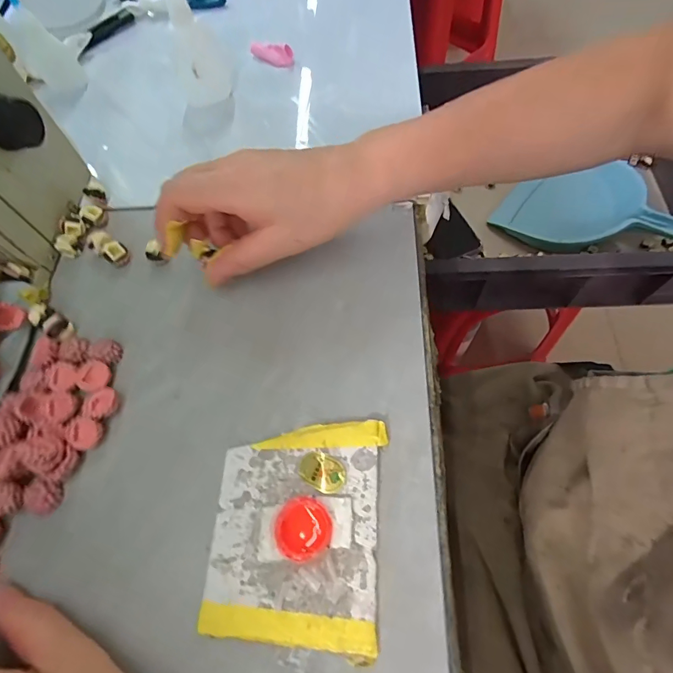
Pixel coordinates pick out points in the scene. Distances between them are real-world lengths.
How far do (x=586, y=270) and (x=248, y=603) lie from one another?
0.522m

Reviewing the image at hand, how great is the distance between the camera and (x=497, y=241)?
66.8 cm

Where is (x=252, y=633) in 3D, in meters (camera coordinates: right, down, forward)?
(-0.042, 0.149, 0.209)

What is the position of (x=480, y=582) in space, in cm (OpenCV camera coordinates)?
(10.5, 18.0, 30.5)

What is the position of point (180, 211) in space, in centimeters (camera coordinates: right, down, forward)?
(-9.3, -7.5, 25.0)

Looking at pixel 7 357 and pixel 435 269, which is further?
pixel 435 269

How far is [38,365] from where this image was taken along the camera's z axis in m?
0.270

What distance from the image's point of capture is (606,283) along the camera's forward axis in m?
0.556

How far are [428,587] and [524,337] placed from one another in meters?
1.008

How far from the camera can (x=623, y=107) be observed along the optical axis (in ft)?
0.844

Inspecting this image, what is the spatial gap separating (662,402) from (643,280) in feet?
1.426

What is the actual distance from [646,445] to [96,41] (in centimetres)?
57.5

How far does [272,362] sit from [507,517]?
21.8 centimetres

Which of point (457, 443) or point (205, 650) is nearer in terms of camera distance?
point (205, 650)

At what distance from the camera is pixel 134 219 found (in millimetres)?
357

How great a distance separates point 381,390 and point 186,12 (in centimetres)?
31.9

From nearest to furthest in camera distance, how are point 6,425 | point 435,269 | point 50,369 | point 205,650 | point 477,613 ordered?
point 205,650 → point 6,425 → point 50,369 → point 477,613 → point 435,269

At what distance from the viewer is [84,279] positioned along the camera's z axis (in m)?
0.309

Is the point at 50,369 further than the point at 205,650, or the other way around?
the point at 50,369

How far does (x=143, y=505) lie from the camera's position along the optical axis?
0.788 feet

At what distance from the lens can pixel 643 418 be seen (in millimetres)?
210

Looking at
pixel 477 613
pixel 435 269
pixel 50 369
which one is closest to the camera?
pixel 50 369

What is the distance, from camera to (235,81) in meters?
0.389
